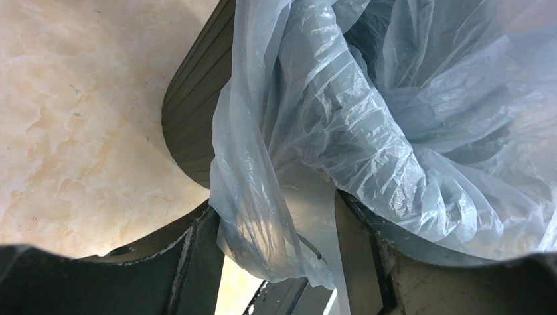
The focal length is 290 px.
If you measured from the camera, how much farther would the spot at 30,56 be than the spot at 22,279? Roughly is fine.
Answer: 23 cm
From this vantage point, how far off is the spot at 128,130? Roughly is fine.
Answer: 31 cm
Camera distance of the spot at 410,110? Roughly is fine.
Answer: 22 cm
